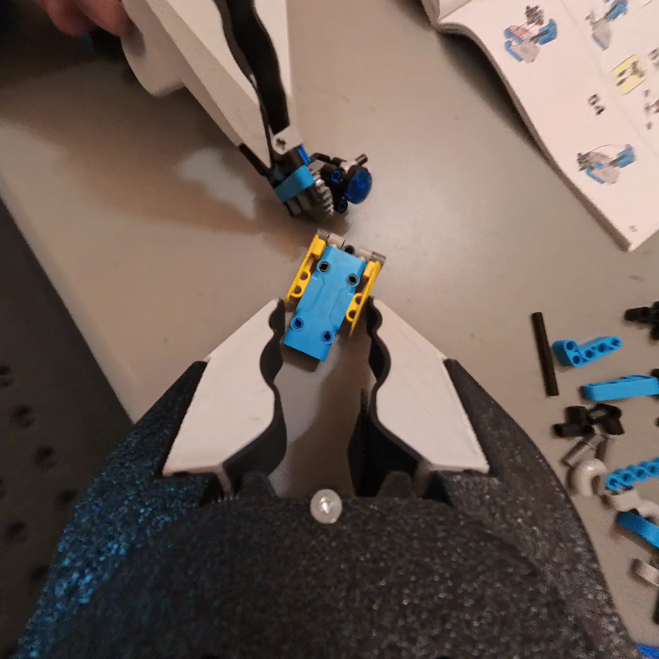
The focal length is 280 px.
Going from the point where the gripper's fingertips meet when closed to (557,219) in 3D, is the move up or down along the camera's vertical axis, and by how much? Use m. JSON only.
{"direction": "up", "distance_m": 0.051}

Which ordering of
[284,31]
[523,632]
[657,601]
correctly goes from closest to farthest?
[523,632] < [284,31] < [657,601]

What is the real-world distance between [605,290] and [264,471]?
21.1 cm

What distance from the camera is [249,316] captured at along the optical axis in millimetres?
154

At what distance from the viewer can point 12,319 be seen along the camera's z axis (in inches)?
5.17

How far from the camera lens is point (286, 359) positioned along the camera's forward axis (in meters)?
0.153

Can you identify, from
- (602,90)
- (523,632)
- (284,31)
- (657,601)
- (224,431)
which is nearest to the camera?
(523,632)

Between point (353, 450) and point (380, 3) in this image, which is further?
point (380, 3)

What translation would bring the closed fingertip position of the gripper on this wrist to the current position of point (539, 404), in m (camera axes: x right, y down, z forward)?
(0.118, 0.057, 0.003)

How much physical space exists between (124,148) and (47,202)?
0.052 meters

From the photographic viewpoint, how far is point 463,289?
160mm

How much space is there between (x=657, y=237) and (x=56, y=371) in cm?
34.1

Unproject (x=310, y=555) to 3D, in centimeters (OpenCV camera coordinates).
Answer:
(-0.3, 3.7, 4.5)

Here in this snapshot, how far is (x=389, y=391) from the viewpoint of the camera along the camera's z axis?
0.081 meters

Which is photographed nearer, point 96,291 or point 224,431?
point 224,431

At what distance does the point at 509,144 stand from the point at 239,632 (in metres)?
0.239

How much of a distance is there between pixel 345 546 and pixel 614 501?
0.184 meters

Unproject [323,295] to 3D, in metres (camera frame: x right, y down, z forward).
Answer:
(-0.003, -0.017, 0.140)

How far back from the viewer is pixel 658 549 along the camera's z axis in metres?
0.148

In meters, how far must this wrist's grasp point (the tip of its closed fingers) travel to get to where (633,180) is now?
0.202

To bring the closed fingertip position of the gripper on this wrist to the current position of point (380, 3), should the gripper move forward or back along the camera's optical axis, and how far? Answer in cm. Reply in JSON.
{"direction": "forward", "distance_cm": 2.4}

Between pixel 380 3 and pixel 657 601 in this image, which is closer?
pixel 657 601

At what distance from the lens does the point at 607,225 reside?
0.167 meters

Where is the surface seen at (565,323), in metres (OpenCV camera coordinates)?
(0.137, -0.003, 0.160)

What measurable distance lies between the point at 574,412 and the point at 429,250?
11.9 cm

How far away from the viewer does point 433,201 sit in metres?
0.165

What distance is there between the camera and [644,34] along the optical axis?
17.2cm
